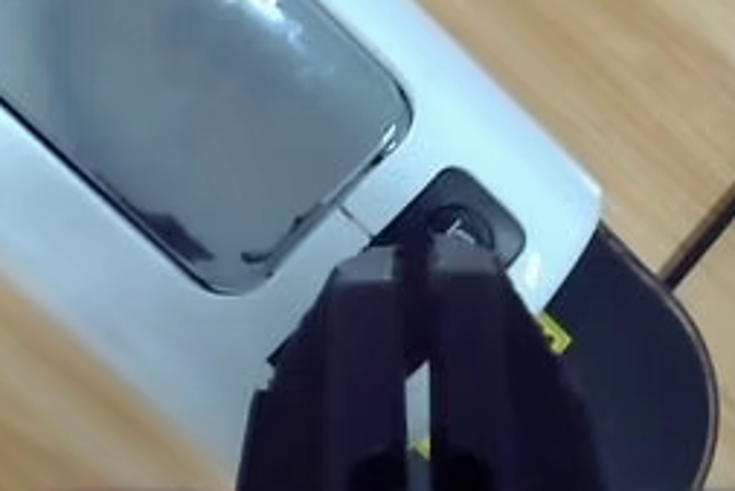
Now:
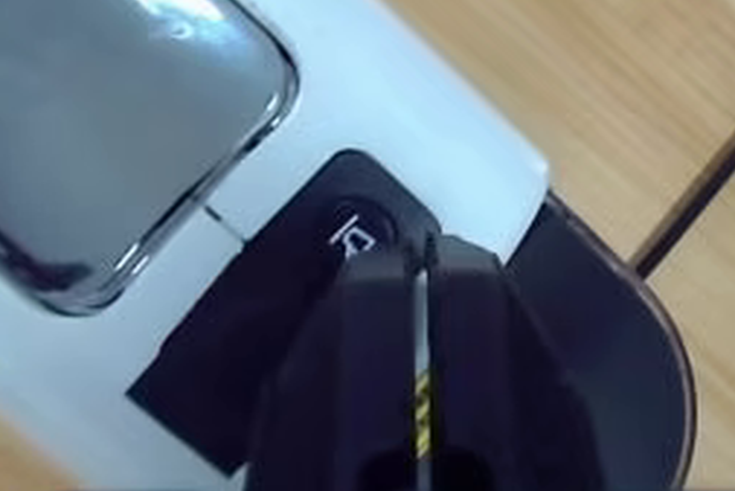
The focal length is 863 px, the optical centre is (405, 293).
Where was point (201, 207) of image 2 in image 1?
[338, 208]
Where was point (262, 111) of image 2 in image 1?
[383, 136]
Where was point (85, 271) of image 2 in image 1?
[239, 258]
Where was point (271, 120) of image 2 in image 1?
[390, 143]
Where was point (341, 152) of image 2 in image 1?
[446, 169]
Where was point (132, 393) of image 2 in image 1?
[273, 356]
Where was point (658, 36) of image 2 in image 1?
[668, 89]
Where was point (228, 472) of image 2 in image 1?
hidden
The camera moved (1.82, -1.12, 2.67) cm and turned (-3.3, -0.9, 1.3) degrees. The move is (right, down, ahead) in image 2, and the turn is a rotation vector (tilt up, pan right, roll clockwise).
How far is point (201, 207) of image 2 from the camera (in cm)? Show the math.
Same point in image 1: (338, 208)
Lens distortion: small
Corrected for the turn = (338, 208) rotated by (3.3, 0.9, -1.3) degrees = (349, 159)
Shift in x = 349 − 201 = 148 px
Pixels from centre = 349 − 405 = -56 px
Depth = (focal length × move right − pixels from centre × move ahead) ÷ shift = (863 × 1.82 − (-56) × 2.67) ÷ 148 = (1570.66 − (-149.52)) ÷ 148 = 1720.18 ÷ 148 = 11.6 cm
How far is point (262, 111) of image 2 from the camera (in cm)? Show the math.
Same point in image 1: (383, 136)
Lens distortion: small
Corrected for the turn = (383, 136) rotated by (3.3, 0.9, -1.3) degrees = (392, 85)
Shift in x = 392 − 262 = 130 px
Pixels from centre = 392 − 405 = -13 px
Depth = (focal length × move right − pixels from centre × move ahead) ÷ shift = (863 × 1.82 − (-13) × 2.67) ÷ 130 = (1570.66 − (-34.71)) ÷ 130 = 1605.37 ÷ 130 = 12.3 cm
